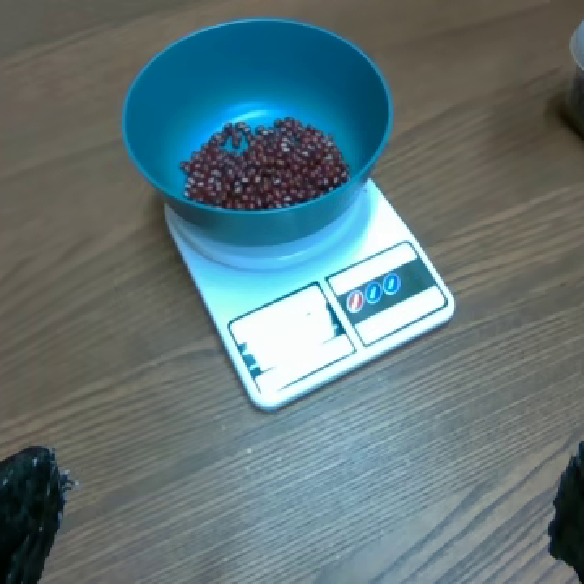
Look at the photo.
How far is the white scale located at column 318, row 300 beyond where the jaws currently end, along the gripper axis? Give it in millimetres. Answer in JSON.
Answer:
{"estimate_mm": 246}
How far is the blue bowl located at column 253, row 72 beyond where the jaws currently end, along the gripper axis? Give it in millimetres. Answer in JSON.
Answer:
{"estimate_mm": 351}
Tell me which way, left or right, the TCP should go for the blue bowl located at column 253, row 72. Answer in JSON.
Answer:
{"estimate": "left"}
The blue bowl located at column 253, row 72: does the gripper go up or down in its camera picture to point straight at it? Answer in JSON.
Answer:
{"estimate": "up"}
